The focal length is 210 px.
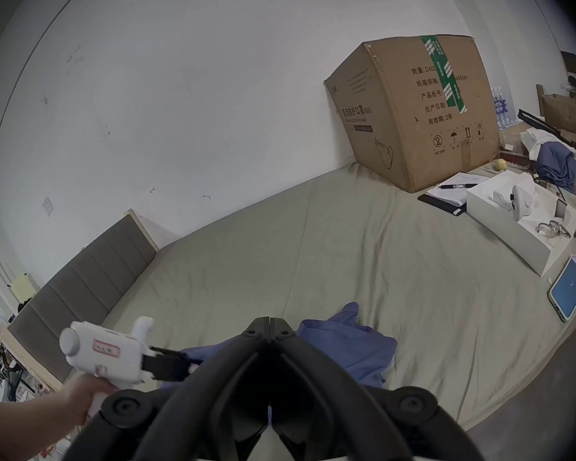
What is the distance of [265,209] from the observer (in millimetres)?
1038

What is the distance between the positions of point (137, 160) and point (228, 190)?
0.669 meters

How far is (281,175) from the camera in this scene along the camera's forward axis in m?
1.185

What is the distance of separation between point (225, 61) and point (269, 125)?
1.519 feet

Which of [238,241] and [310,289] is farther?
[238,241]

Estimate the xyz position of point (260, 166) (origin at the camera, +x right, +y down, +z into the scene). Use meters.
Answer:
(-0.157, -0.373, 1.155)

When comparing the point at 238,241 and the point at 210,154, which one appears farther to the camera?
the point at 210,154

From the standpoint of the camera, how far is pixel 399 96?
475mm

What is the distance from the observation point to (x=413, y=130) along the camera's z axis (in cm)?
52.1

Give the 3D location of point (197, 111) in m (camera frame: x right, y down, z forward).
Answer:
(-0.498, -0.688, 0.981)

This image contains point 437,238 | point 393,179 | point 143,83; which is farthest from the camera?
point 143,83

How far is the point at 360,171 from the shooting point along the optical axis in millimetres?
977

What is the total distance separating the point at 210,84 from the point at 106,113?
794 mm

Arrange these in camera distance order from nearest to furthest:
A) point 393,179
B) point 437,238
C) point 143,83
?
point 437,238 → point 393,179 → point 143,83

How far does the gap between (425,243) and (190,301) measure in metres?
0.678

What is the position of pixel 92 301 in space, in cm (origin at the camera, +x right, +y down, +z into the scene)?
(-98.4, 36.6, 68.7)

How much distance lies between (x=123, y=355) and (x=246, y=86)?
1221 millimetres

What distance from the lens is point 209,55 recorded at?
0.832 m

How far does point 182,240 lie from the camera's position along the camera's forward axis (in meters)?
1.231

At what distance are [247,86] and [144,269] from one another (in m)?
1.305

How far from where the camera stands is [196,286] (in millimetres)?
649

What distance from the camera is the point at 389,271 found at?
1.309 ft

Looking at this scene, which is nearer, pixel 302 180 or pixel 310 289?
pixel 310 289
